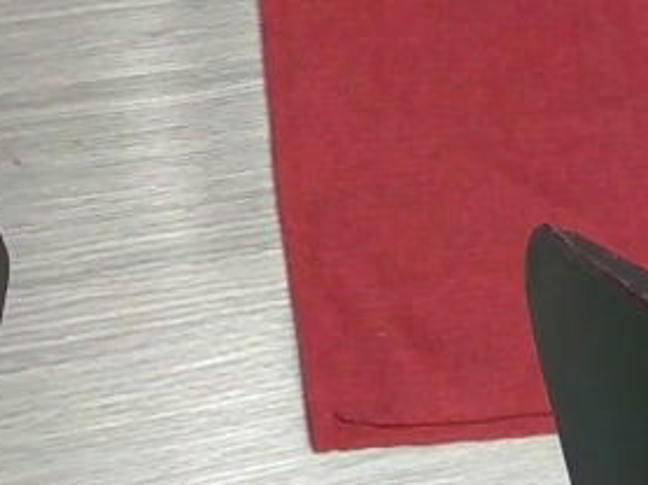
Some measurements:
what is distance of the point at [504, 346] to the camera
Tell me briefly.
37.1 centimetres, roughly.
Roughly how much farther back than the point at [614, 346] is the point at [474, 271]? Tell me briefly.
That's about 24.8 centimetres.
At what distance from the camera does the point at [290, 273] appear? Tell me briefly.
I'd estimate 35.2 centimetres.
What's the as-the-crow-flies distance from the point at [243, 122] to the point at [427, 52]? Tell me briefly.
roughly 7.7 centimetres
